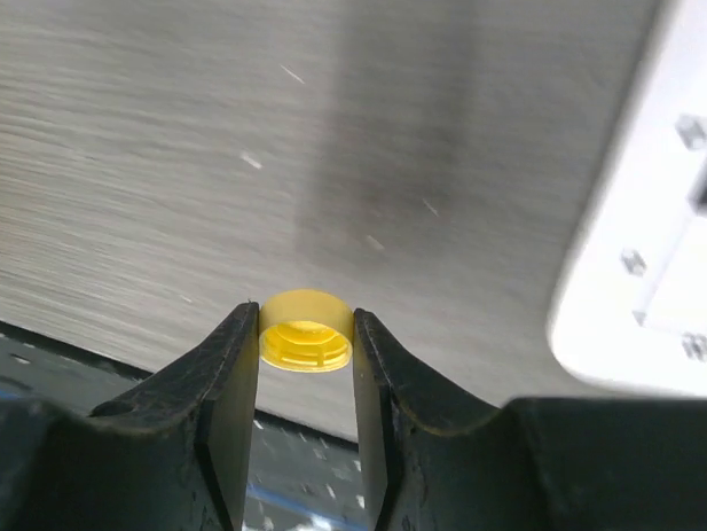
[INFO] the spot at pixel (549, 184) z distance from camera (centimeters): 14.3
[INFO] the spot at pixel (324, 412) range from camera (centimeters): 22.5
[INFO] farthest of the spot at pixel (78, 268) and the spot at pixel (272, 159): spot at pixel (78, 268)
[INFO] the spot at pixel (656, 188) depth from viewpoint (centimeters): 13.5
